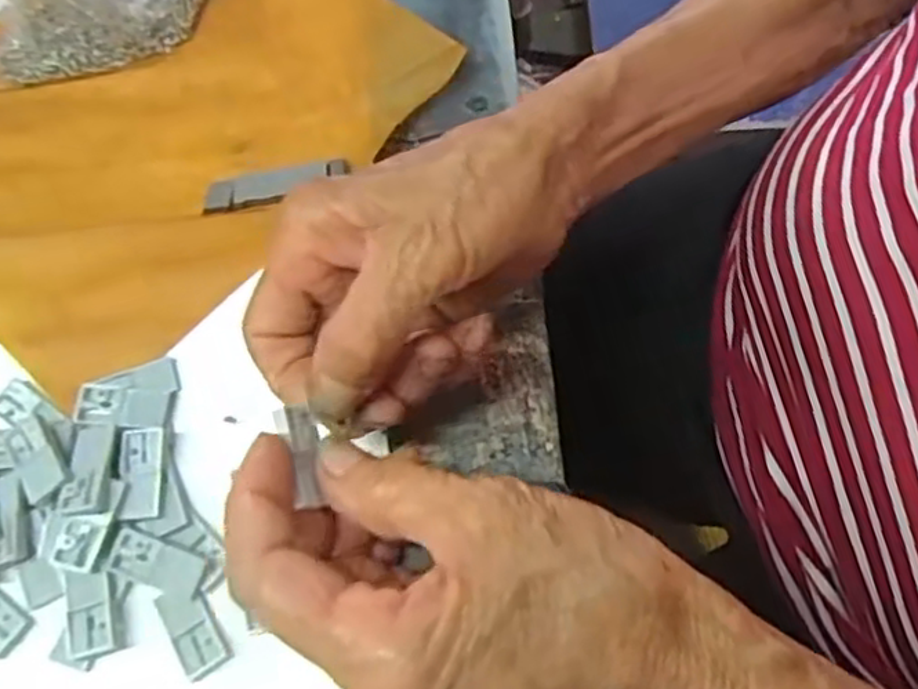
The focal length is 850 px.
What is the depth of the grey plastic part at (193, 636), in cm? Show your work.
Edges: (165, 594), (205, 677)
Actual span ≈ 2.8 cm
Span in the image = sqrt((205 - 165)^2 + (677 - 594)^2) = 92 px
Distance from the camera = focal length * actual span / span in the image = 850 * 2.8 / 92 = 25.9 cm
